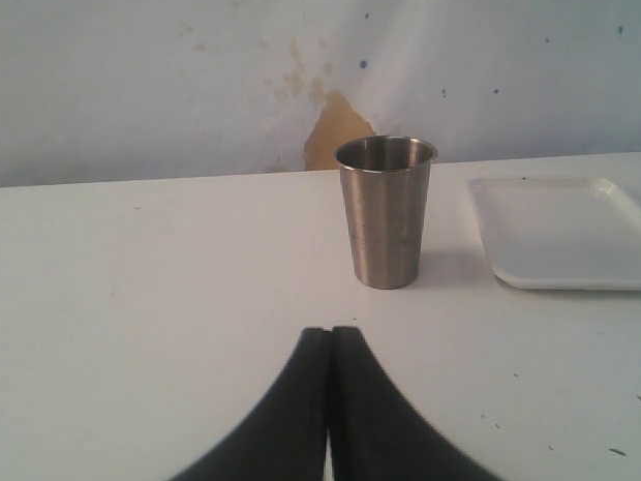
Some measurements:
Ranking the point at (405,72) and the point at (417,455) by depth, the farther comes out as the point at (405,72).
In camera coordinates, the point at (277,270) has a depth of 0.51 metres.
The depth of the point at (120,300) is 0.48 metres.
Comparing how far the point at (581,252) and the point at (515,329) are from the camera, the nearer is the point at (515,329).
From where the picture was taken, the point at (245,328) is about 0.43 metres away.
